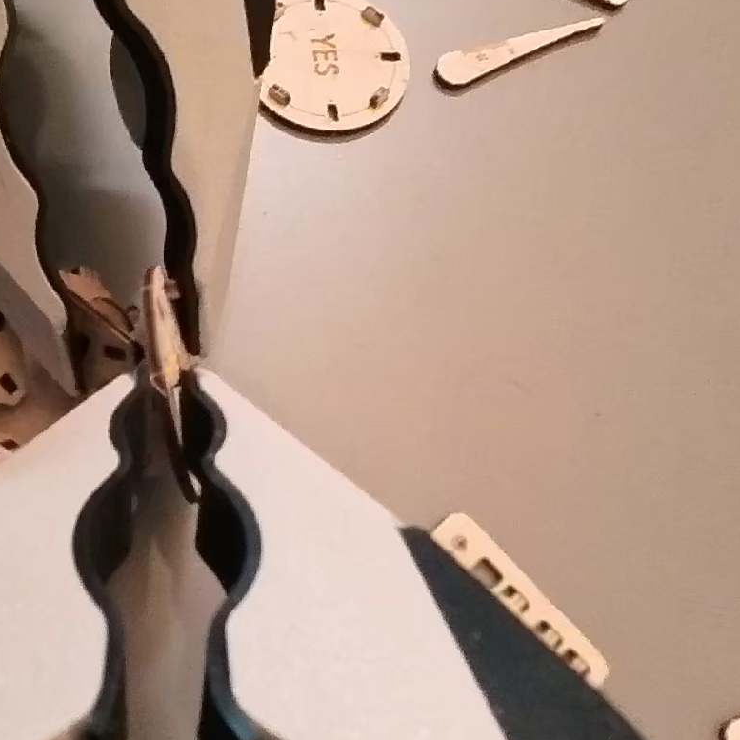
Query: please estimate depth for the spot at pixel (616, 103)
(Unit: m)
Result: Around 0.281 m
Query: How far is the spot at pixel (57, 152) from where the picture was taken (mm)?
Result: Around 219 mm
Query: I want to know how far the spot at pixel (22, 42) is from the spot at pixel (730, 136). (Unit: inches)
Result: Around 8.8 in
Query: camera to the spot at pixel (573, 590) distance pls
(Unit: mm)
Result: Around 216 mm
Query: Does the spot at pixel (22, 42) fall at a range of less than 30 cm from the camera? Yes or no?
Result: Yes
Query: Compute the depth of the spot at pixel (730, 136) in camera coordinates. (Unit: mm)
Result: Around 288 mm
